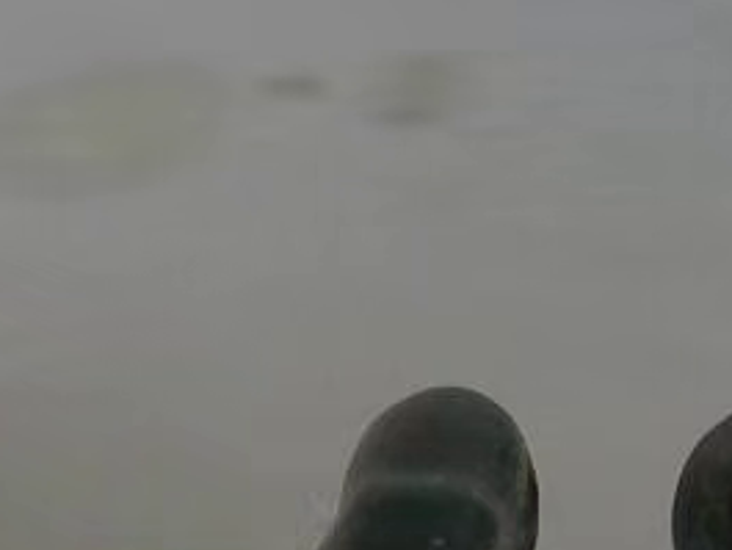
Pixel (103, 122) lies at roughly 40.1 cm from the camera.
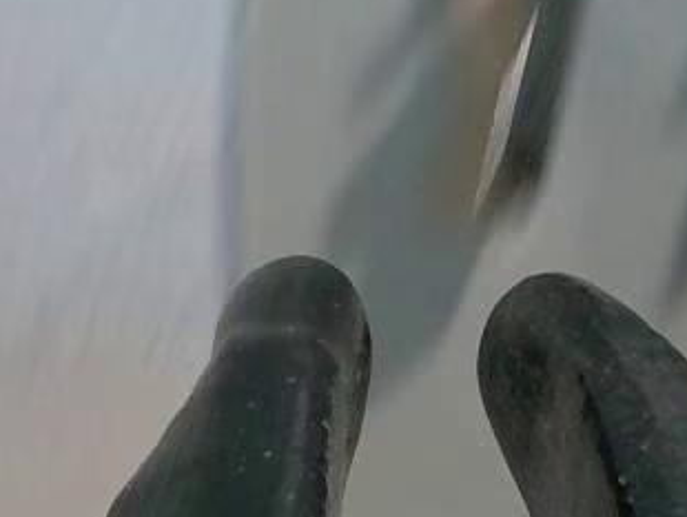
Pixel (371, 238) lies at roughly 16.9 cm from the camera.
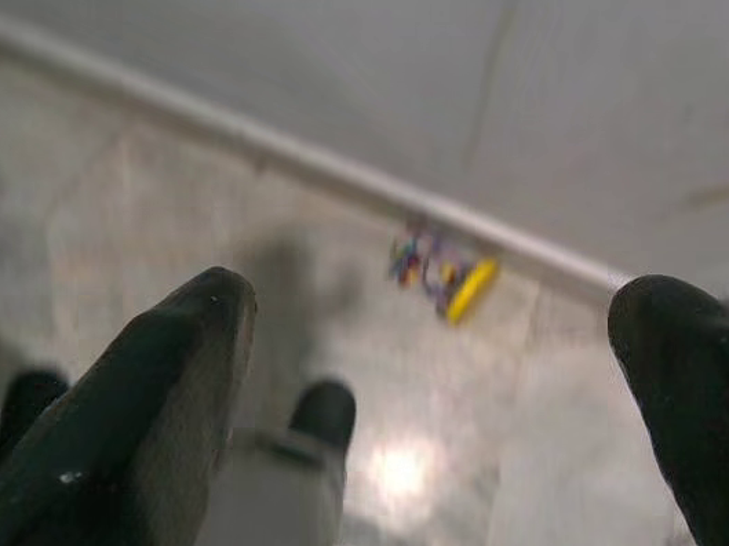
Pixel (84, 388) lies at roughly 6.5 cm from the camera.
